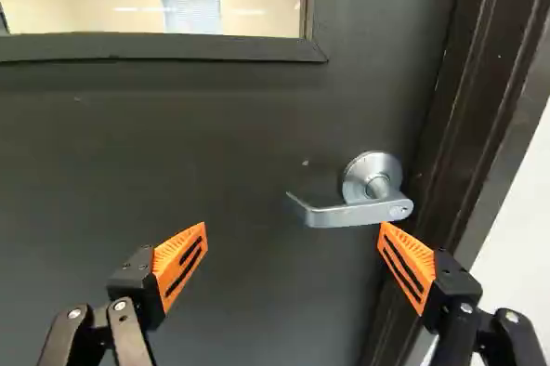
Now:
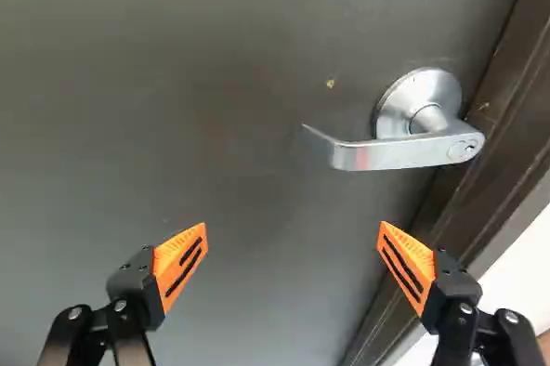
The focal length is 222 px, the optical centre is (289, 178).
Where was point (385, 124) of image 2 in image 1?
[348, 186]
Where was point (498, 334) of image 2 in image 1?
on the gripper
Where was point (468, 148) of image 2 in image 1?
[403, 209]
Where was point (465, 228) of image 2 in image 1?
hidden
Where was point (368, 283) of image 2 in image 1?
[356, 328]
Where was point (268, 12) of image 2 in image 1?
[261, 122]
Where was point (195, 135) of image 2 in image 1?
[206, 200]
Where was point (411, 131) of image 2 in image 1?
[367, 194]
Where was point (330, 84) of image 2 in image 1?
[305, 163]
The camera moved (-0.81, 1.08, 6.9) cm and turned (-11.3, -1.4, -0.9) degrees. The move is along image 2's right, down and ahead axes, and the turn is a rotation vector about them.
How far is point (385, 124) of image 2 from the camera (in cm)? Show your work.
In image 1: (348, 186)
Lens distortion: small
With the camera's turn undone = (348, 186) rotated by (11.3, 1.4, 0.9) degrees = (355, 143)
Disparity in x = 355 − 385 = -30 px
Pixels from centre = 355 − 289 = 66 px
Depth = (focal length × move right − pixels from centre × move ahead) / disparity = (222 × (-0.81) − 66 × 6.9) / (-30) = (-179.82 − 455.4) / (-30) = -635.22 / (-30) = 21.2 cm
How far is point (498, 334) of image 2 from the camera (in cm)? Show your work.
In image 1: it moves with the camera, so can't triangulate
Estimated depth ≈ 9.7 cm
